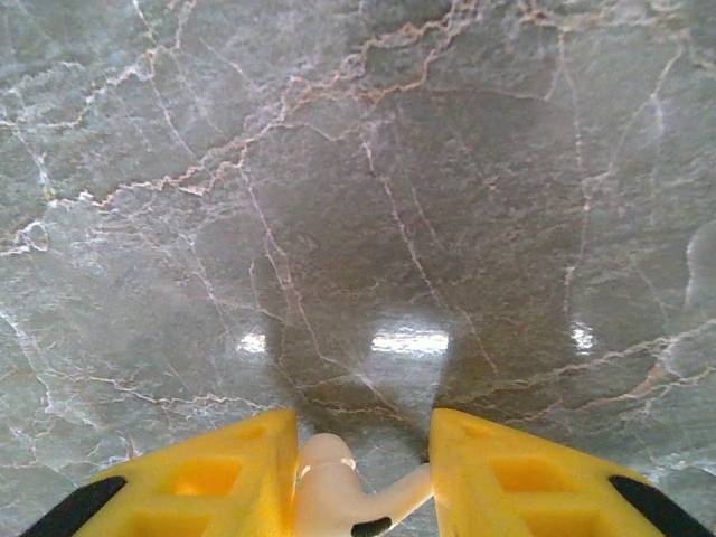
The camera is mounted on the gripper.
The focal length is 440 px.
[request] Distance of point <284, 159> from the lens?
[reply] 7.1 centimeters
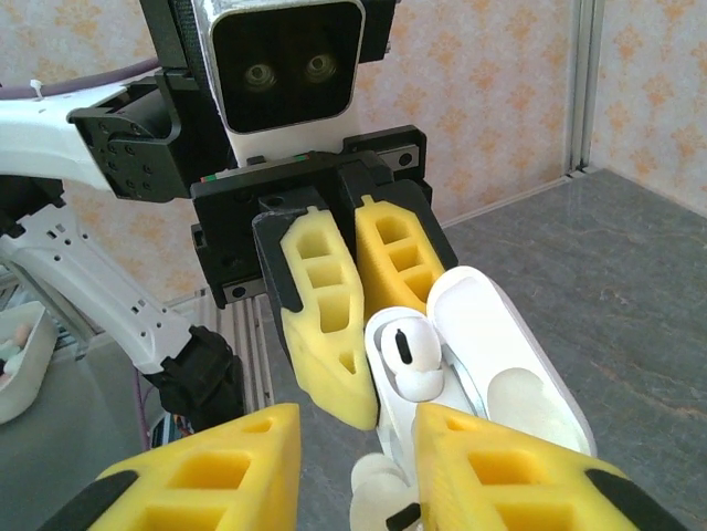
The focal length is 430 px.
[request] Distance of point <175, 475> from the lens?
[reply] 6.5 centimeters
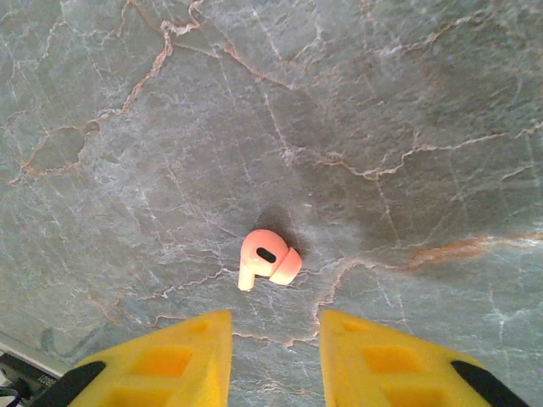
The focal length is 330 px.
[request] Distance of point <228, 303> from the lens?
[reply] 14.8 centimeters
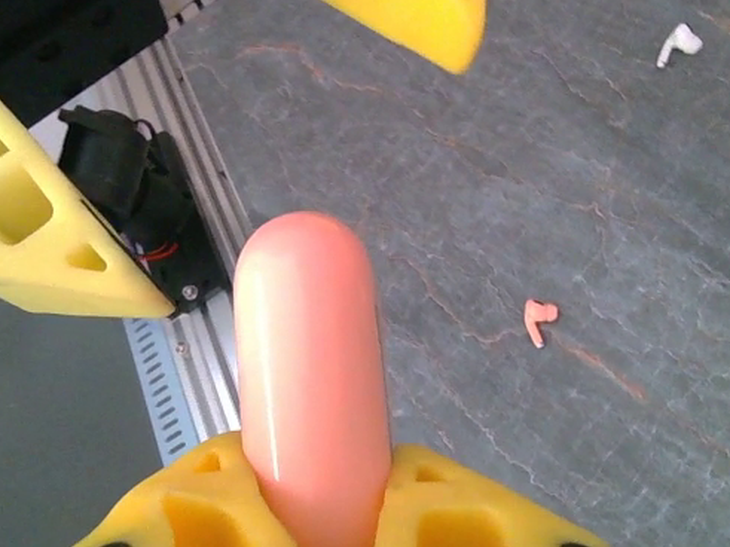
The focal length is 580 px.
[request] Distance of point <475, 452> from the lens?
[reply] 39.9 centimeters
